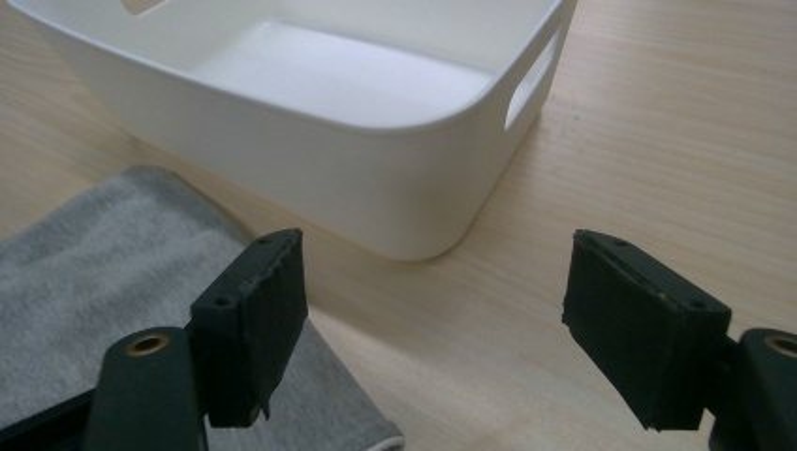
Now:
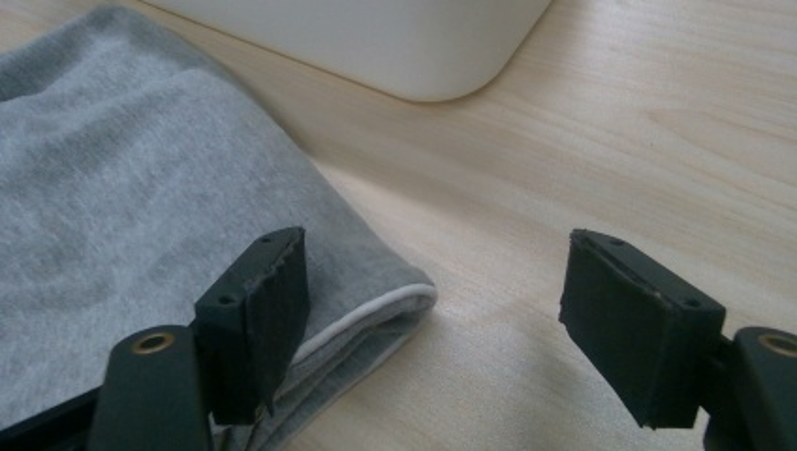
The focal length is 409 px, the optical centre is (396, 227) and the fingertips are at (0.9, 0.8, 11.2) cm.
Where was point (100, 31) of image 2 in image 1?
[131, 189]
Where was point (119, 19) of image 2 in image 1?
[146, 178]
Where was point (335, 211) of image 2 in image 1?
[326, 366]
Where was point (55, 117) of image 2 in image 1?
[94, 272]
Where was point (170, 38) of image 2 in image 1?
[190, 197]
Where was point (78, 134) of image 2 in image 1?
[117, 297]
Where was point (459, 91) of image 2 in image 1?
[431, 252]
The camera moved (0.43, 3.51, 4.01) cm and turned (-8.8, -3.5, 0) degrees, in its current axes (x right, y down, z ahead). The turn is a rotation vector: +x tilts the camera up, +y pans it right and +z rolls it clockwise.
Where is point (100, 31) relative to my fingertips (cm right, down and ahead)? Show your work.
Match in image 1: (131, 189)
Lens distortion: small
Without the rotation = (131, 189) rotated by (8.8, 3.5, 0) degrees = (159, 127)
Shift in y = 127 - 31 = 96 px
Pixels from centre = 127 - 227 = -100 px
Depth = (focal length · move down - pixels from centre · move ahead) / shift = (409 · 3.51 - (-100) · 4.01) / 96 = (1435.59 - (-401)) / 96 = 1836.59 / 96 = 19.1 cm
Right of the camera ≈ -14.0 cm
Down from the camera ≈ -9.3 cm
Offset = (right, down, depth) - fingertips = (-14.0, -9.3, 19.1) - (0.9, 0.8, 11.2) = (-14.9, -10.1, 7.9) cm
Between the fingers? no
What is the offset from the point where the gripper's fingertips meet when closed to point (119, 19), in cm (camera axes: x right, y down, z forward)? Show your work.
Match in image 1: (146, 178)
Lens distortion: small
Without the rotation = (146, 178) rotated by (8.8, 3.5, 0) degrees = (172, 115)
Shift in y = 115 - 19 = 96 px
Pixels from centre = 115 - 227 = -112 px
Depth = (focal length · move down - pixels from centre · move ahead) / shift = (409 · 3.51 - (-112) · 4.01) / 96 = (1435.59 - (-449.12)) / 96 = 1884.71 / 96 = 19.6 cm
Right of the camera ≈ -13.4 cm
Down from the camera ≈ -10.0 cm
Offset = (right, down, depth) - fingertips = (-13.4, -10.0, 19.6) - (0.9, 0.8, 11.2) = (-14.3, -10.8, 8.4) cm
Between the fingers? no
